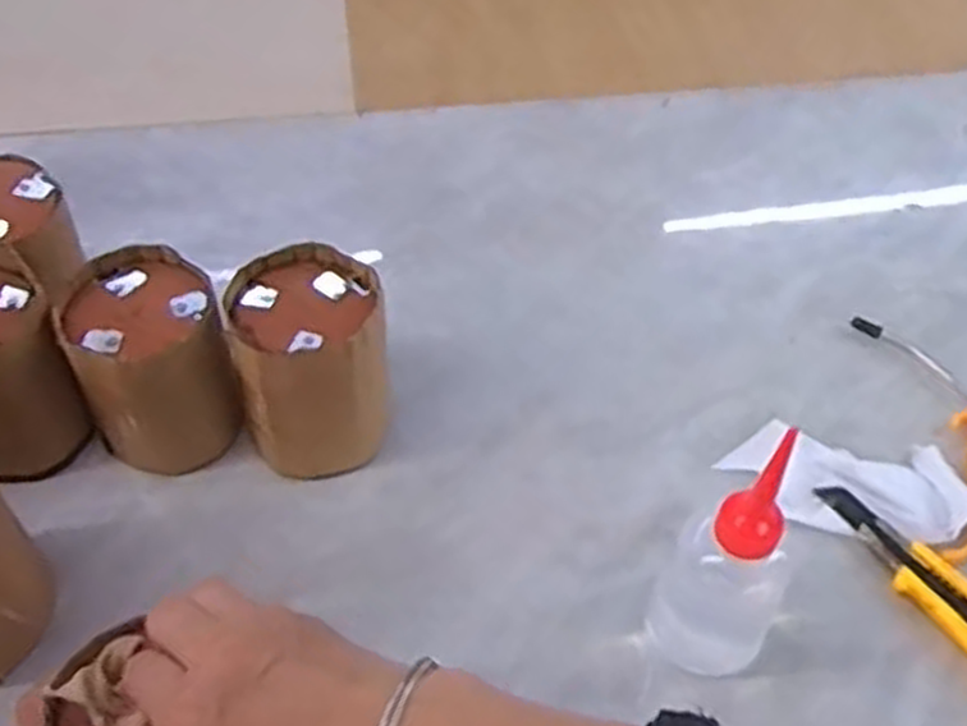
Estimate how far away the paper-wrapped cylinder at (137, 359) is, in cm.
57.4
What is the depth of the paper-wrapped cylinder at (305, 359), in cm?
57.7
